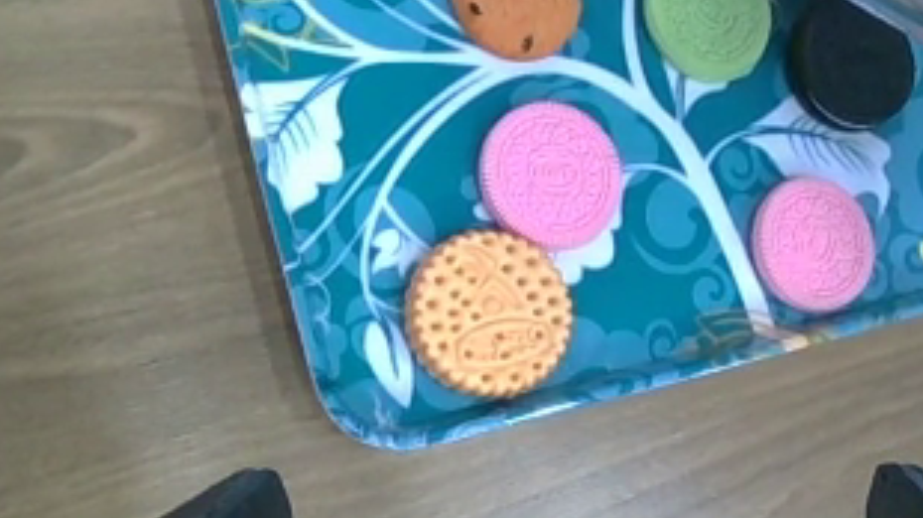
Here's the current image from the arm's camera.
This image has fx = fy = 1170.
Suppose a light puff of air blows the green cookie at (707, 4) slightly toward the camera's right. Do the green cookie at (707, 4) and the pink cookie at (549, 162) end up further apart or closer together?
Further apart
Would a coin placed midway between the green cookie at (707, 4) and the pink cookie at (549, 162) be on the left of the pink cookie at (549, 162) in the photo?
No
